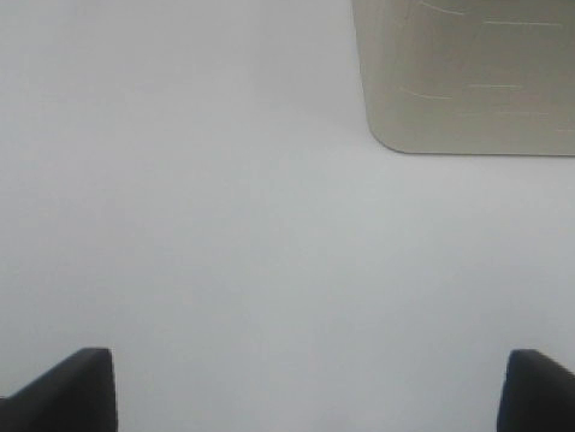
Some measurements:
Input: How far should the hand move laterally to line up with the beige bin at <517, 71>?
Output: 136 millimetres to the right
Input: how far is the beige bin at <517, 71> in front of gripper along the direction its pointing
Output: about 284 millimetres
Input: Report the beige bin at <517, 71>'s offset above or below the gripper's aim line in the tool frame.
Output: 33 millimetres up
